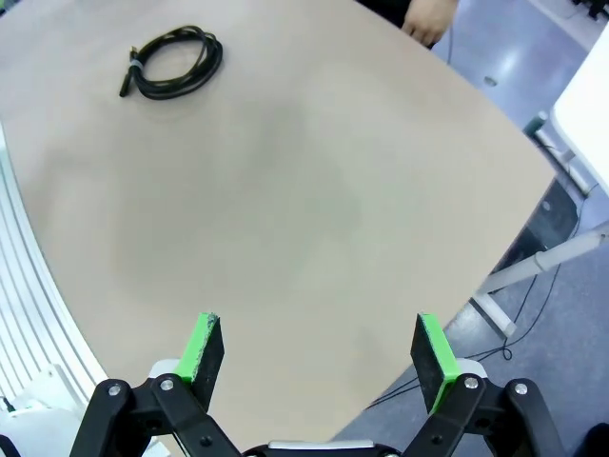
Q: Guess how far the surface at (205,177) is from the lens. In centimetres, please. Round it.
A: About 37 centimetres.
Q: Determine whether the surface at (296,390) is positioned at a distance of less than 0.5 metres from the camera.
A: yep
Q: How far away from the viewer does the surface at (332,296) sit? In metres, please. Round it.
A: Maybe 0.34 metres.
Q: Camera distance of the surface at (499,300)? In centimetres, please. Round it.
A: That's 121 centimetres.
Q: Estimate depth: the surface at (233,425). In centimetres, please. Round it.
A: Approximately 30 centimetres.
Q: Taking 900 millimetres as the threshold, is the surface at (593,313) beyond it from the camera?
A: yep
